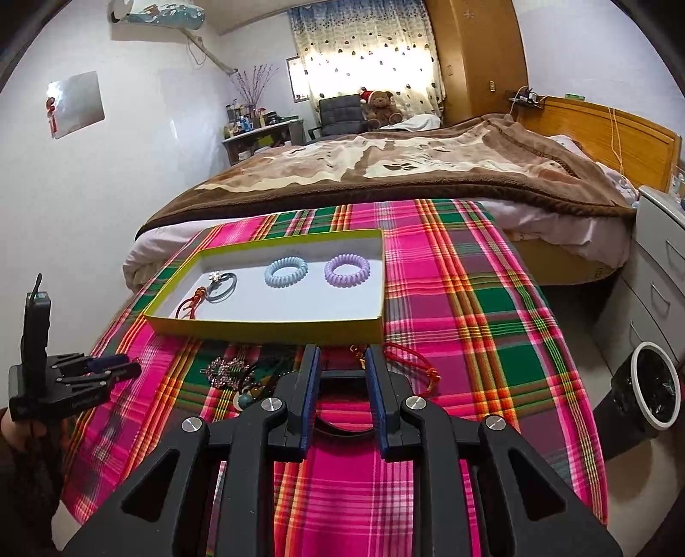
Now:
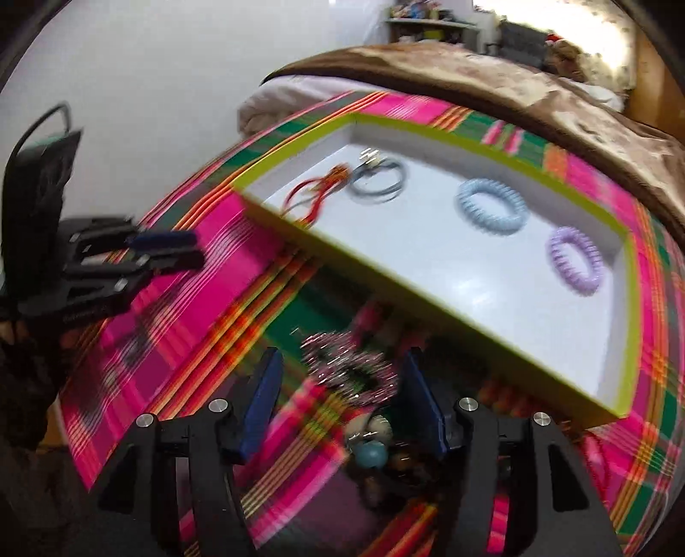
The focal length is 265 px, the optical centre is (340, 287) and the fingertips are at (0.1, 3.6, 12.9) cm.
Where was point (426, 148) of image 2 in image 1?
[247, 256]
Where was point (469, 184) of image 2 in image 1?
[269, 268]
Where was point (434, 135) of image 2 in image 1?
[251, 246]
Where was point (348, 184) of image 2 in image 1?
[206, 296]
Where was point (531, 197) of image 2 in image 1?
[312, 253]
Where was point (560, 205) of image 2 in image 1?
[330, 246]
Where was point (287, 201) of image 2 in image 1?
[177, 314]
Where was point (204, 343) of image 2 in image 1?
[154, 401]
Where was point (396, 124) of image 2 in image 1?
[228, 248]
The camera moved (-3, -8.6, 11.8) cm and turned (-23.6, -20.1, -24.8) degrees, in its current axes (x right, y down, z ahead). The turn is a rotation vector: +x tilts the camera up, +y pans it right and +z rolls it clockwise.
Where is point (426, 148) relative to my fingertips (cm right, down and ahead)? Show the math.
Same point in image 1: (247, 256)
Lens distortion: too large to triangulate
Estimated depth ≈ 20.2 cm
Right of the camera ≈ 7.6 cm
Down from the camera ≈ -12.3 cm
From the fingertips = (right, down, depth) − fingertips = (7.6, -12.3, 20.2) − (0.1, 3.6, 12.9) = (7.5, -15.9, 7.3) cm
Is that point where the fingertips would close? no
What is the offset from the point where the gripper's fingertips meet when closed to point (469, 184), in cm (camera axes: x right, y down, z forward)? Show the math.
Same point in image 1: (269, 268)
Lens distortion: too large to triangulate
Estimated depth ≈ 17.3 cm
Right of the camera ≈ 9.8 cm
Down from the camera ≈ -7.8 cm
From the fingertips = (right, down, depth) − fingertips = (9.8, -7.8, 17.3) − (0.1, 3.6, 12.9) = (9.7, -11.4, 4.4) cm
Is that point where the fingertips would close? no
